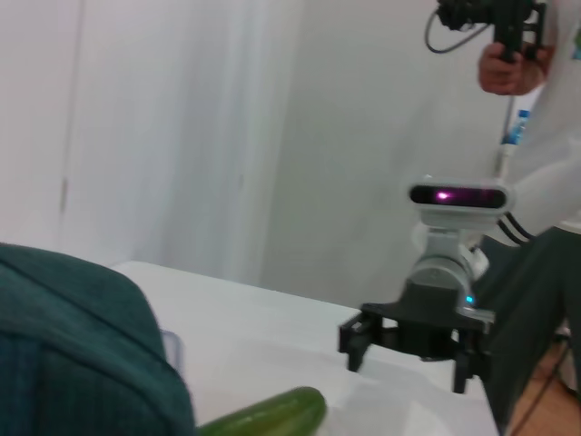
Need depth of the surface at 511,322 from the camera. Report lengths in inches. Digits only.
48.9
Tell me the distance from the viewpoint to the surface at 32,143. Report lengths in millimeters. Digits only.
658
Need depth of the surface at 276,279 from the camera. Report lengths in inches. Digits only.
68.6
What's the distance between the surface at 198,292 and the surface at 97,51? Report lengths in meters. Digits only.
0.384
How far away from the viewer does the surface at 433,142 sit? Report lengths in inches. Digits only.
65.5
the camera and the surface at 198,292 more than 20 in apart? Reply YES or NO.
YES
